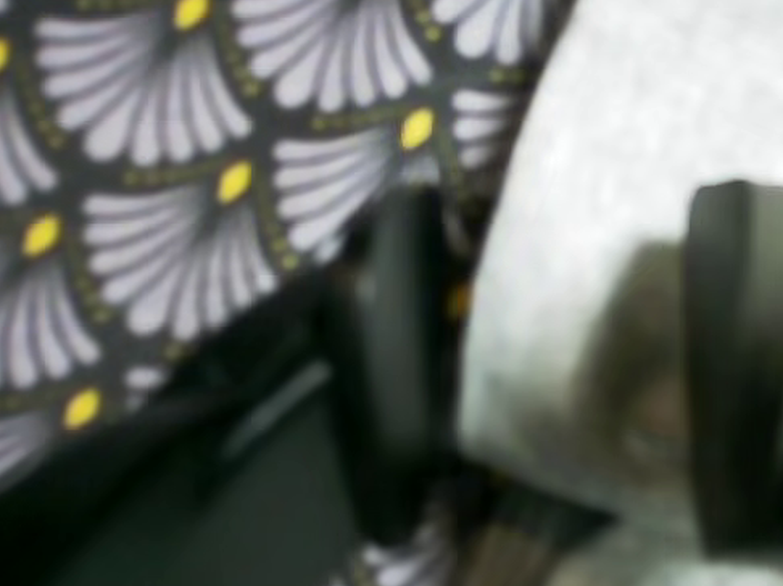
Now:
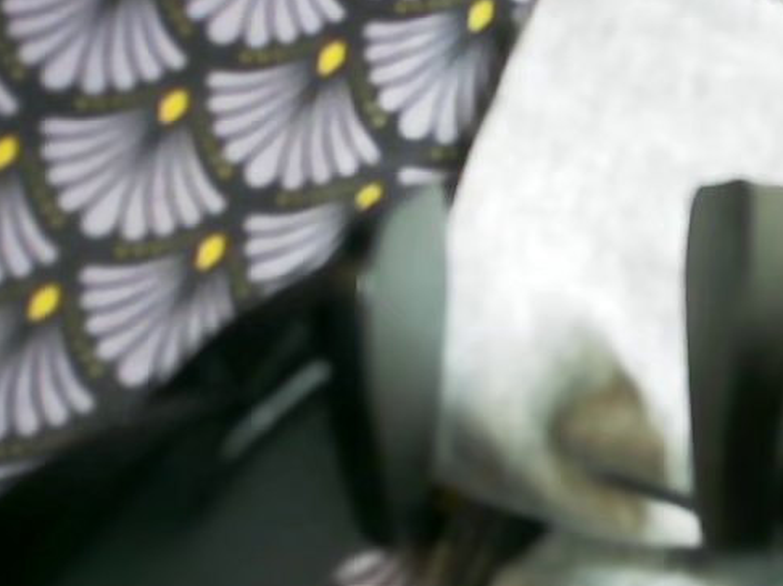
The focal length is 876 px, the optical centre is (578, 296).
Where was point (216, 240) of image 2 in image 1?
[241, 169]
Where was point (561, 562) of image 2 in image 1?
[636, 550]
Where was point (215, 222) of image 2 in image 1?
[239, 148]
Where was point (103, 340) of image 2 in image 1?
[111, 281]
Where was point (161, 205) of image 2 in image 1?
[177, 126]
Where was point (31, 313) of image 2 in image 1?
[26, 247]
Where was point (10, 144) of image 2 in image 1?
out of view
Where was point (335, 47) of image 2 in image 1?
out of view
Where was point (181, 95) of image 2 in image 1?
out of view
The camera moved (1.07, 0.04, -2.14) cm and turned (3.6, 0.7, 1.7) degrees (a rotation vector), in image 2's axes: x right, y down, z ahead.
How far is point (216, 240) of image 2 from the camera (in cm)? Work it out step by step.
In image 1: (241, 169)
Lens distortion: small
Corrected for the turn = (241, 169) rotated by (-3.6, -0.7, -1.7) degrees = (228, 234)
Disparity in x = 228 - 216 = 12 px
Pixels from centre = 228 - 578 = -350 px
Depth = (focal length * move right - pixels from centre * move ahead) / disparity = (876 * 1.07 - (-350) * (-2.14)) / 12 = (937.32 - 749) / 12 = 188.32 / 12 = 15.7 cm
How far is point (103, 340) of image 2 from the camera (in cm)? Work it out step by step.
In image 1: (111, 281)
Lens distortion: small
Corrected for the turn = (111, 281) rotated by (-3.6, -0.7, -1.7) degrees = (97, 350)
Disparity in y = 350 - 340 = 10 px
Pixels from centre = 350 - 296 = 54 px
Depth = (focal length * move down - pixels from centre * move ahead) / disparity = (876 * 0.04 - 54 * (-2.14)) / 10 = (35.04 - (-115.56)) / 10 = 150.6 / 10 = 15.1 cm
